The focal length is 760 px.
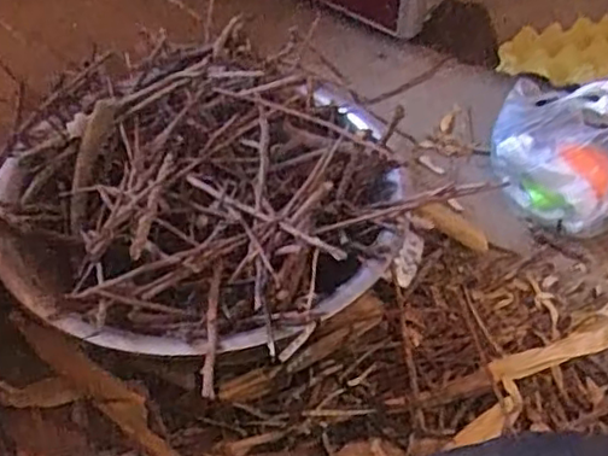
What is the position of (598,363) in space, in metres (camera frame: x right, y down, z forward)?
(0.318, 0.147, 0.810)

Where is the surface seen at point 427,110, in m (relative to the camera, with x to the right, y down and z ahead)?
(0.158, -0.151, 0.971)

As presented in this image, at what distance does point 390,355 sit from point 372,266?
0.133 meters

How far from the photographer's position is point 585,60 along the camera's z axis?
1005 mm

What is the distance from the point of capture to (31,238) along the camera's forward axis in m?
0.726

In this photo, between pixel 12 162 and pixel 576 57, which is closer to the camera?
pixel 12 162

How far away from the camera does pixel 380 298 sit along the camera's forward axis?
0.794 metres

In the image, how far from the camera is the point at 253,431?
71.6 centimetres

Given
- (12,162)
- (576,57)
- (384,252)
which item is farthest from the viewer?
(576,57)

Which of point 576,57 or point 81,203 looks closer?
point 81,203

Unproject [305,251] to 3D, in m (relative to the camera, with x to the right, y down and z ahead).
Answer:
(0.002, 0.021, 0.666)

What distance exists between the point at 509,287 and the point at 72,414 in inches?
18.88

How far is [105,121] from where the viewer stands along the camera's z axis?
74.7cm

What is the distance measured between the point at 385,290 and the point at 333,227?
0.134m

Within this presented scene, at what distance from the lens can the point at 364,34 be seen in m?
1.010

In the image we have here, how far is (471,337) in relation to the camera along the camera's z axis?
0.791m

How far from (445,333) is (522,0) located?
0.560 m

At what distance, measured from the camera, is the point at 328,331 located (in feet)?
2.507

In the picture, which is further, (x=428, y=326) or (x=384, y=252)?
(x=428, y=326)

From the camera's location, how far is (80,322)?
2.089ft

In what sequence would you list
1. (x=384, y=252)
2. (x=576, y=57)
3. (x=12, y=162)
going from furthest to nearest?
(x=576, y=57), (x=12, y=162), (x=384, y=252)

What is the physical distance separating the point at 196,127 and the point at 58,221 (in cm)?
16.1

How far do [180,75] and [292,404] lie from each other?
33.5cm
